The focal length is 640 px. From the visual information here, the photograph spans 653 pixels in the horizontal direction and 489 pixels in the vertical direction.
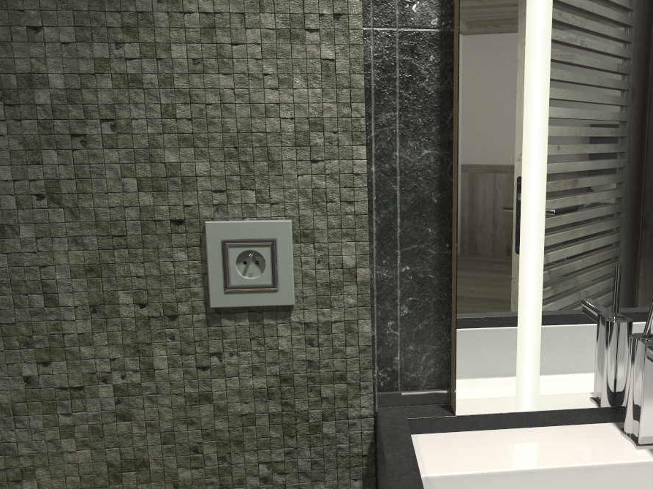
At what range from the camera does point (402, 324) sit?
994 millimetres

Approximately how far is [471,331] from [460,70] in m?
0.38

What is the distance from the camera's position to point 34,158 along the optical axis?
0.96 m

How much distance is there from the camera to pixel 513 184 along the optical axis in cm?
91

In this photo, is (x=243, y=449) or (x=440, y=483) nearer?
(x=440, y=483)

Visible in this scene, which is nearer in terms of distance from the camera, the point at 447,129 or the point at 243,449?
the point at 447,129

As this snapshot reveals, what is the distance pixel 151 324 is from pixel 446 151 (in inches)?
20.0

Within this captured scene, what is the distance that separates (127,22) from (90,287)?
0.38 m

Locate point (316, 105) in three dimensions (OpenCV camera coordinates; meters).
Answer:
(-0.01, -0.20, 0.94)

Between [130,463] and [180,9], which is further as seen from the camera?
[130,463]

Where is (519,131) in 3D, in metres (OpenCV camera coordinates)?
(0.28, -0.16, 0.90)

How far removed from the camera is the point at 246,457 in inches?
40.5

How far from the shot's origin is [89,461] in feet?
3.39

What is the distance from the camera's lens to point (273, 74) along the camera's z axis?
3.07 ft

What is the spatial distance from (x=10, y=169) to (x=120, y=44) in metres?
0.23

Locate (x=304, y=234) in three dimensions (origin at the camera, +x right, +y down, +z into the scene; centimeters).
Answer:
(-3, -1, 97)

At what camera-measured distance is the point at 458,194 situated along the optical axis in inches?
35.9

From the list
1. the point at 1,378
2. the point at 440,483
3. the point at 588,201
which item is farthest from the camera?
the point at 1,378

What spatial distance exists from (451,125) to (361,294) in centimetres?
29

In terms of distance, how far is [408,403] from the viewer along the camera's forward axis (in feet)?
3.33

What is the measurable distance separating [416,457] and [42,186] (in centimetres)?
64

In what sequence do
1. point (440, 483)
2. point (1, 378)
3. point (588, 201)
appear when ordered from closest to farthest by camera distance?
point (440, 483)
point (588, 201)
point (1, 378)

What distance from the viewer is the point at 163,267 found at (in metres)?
0.98
